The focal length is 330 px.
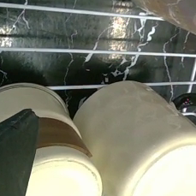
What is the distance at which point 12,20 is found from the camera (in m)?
0.239

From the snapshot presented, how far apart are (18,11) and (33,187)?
126 mm

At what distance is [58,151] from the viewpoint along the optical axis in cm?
17.9

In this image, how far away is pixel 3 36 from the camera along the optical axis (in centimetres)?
24.1

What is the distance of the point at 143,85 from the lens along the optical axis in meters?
0.276

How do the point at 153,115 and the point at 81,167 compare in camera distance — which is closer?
the point at 81,167

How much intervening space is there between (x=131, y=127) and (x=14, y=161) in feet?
0.367

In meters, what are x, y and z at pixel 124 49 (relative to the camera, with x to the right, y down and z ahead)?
(0.023, -0.043, 0.289)

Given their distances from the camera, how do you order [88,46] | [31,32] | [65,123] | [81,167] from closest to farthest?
1. [81,167]
2. [65,123]
3. [31,32]
4. [88,46]

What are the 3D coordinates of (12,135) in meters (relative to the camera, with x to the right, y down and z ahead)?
(-0.029, 0.013, 0.117)

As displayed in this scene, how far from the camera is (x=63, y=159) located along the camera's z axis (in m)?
0.178

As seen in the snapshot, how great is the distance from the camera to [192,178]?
224 mm

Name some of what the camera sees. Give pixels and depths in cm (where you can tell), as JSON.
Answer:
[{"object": "brown band", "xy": [60, 134]}, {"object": "plain cream cup", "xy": [150, 163], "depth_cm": 20.2}]

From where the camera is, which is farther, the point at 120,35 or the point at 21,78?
the point at 120,35

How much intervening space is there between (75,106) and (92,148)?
68mm

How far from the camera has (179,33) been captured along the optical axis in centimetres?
30.8

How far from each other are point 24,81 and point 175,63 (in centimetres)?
14.5

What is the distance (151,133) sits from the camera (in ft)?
0.694
